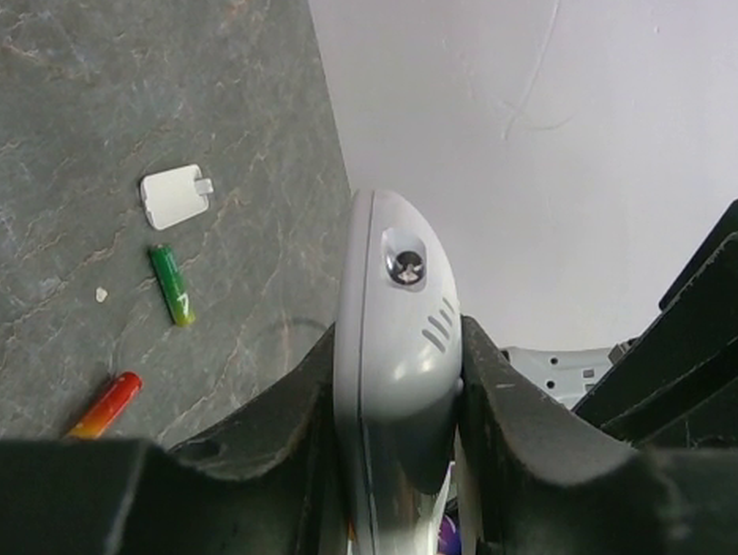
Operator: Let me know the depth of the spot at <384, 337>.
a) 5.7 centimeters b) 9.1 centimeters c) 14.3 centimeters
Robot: b)
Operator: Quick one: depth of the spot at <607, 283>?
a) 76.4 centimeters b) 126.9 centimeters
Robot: a)
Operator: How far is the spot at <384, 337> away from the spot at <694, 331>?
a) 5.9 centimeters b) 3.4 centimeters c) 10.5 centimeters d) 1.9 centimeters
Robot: c)
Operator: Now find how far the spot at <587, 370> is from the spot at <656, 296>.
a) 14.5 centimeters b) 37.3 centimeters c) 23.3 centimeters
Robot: b)
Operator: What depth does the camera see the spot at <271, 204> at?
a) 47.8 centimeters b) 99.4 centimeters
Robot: a)
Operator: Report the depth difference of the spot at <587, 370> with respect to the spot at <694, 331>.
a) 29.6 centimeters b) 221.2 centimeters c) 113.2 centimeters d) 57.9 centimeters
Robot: a)
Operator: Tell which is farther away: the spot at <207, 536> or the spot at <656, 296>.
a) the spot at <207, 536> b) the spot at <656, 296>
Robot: b)
